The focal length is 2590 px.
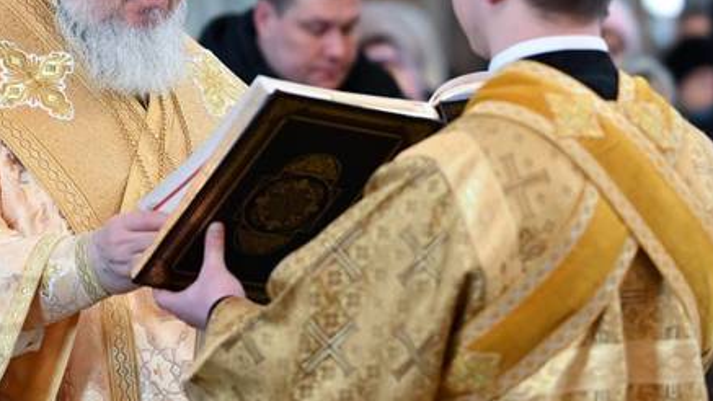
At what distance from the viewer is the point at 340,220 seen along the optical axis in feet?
9.24

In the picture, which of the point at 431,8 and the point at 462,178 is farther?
the point at 431,8

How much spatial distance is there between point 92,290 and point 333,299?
59 cm

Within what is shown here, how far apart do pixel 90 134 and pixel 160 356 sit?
33cm

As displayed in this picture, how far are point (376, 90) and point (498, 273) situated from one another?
112 inches

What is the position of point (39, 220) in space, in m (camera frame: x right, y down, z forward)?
(-0.44, 0.03, 3.59)

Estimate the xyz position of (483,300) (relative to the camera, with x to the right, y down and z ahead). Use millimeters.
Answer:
(136, 107, 2762)

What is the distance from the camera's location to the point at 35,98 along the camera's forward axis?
3.65 meters

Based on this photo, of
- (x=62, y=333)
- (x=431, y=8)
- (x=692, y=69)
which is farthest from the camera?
(x=431, y=8)

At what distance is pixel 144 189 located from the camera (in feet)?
12.0

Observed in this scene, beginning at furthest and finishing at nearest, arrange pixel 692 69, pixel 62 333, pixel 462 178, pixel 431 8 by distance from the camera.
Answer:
pixel 431 8
pixel 692 69
pixel 62 333
pixel 462 178

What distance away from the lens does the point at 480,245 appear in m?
2.74

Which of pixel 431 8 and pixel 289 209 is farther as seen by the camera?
pixel 431 8

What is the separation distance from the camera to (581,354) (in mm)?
2842

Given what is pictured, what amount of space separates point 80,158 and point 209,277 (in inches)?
27.4

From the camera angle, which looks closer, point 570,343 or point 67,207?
point 570,343

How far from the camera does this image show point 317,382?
2.78 metres

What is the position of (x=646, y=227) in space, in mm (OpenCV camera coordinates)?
(321, 30, 2862)

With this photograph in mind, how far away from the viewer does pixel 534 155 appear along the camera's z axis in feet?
9.17

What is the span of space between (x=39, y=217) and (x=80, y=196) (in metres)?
0.06

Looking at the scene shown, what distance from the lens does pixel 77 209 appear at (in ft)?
11.8

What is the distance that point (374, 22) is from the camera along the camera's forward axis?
7477 millimetres

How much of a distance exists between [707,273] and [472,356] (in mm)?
325
